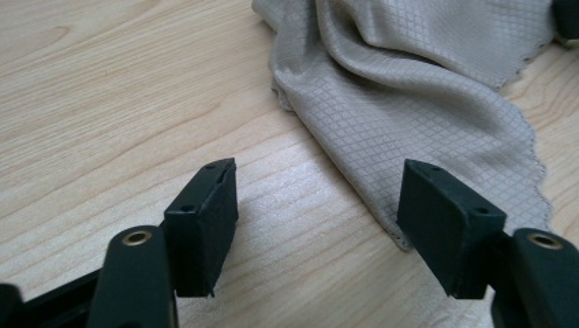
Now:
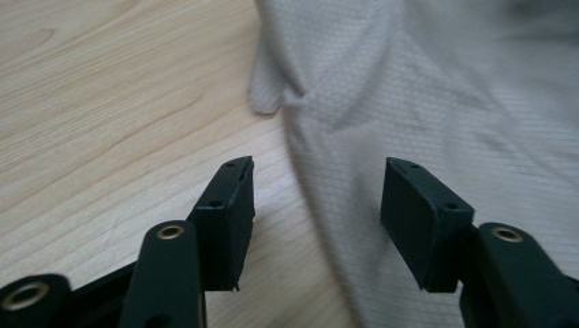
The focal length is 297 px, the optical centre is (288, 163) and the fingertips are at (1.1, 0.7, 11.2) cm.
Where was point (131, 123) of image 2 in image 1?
[143, 129]
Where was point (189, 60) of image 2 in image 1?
[207, 65]
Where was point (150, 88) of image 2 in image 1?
[166, 92]
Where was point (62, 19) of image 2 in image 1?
[78, 17]
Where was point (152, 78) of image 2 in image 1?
[168, 82]
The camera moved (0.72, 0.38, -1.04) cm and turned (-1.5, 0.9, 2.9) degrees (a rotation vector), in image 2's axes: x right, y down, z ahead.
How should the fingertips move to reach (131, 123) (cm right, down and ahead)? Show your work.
Same point in image 1: (143, 129)
Lens distortion: small
Corrected for the turn = (143, 129) rotated by (1.5, -0.9, -2.9) degrees = (135, 128)
Disparity in y = 128 − 123 = 5 px, too small to triangulate
Depth by eye ≈ 13.5 cm
Right of the camera = (x − centre x) × depth / focal length = (131 − 288) × 13.5 / 297 = -7.1 cm
Down from the camera = (y − centre y) × depth / focal length = (123 − 163) × 13.5 / 297 = -1.8 cm
Offset = (right, down, depth) − fingertips = (-7.1, -1.8, 13.5) − (1.1, 0.7, 11.2) = (-8.2, -2.5, 2.3) cm
Between the fingers? no
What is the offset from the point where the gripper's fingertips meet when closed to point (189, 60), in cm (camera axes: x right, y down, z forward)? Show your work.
Same point in image 1: (207, 65)
Lens distortion: small
Corrected for the turn = (207, 65) rotated by (1.5, -0.9, -2.9) degrees = (196, 60)
Disparity in x = 196 − 189 = 7 px, too small to triangulate
Depth by eye ≈ 15.4 cm
Right of the camera = (x − centre x) × depth / focal length = (189 − 288) × 15.4 / 297 = -5.1 cm
Down from the camera = (y − centre y) × depth / focal length = (60 − 163) × 15.4 / 297 = -5.3 cm
Offset = (right, down, depth) − fingertips = (-5.1, -5.3, 15.4) − (1.1, 0.7, 11.2) = (-6.2, -6.0, 4.2) cm
Between the fingers? no
